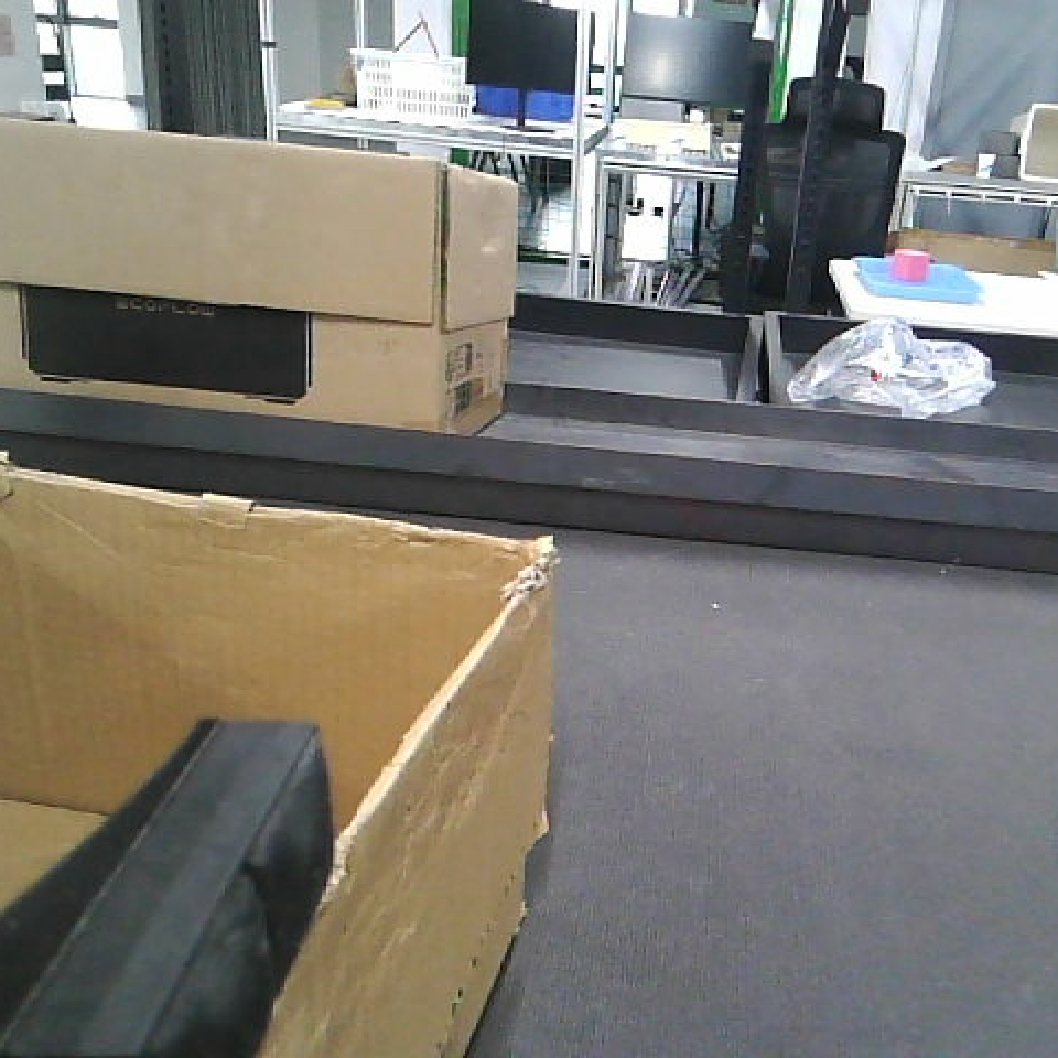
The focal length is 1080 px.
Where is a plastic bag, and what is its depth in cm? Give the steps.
Location: (891, 366)
Edges: (809, 357), (993, 377)
Apparent span = sqrt((993 - 809)^2 + (377 - 357)^2) = 185 px
Actual span: about 27.9 cm
Distance from the camera = focal length * actual span / apparent span = 1080 * 27.9 / 185 = 162.9 cm
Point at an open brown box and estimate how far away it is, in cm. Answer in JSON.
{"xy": [254, 640], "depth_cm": 50.4}
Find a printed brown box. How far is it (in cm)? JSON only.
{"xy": [232, 265], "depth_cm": 89.4}
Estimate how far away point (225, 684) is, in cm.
51.5
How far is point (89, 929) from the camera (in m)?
0.076
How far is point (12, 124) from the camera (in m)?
0.854
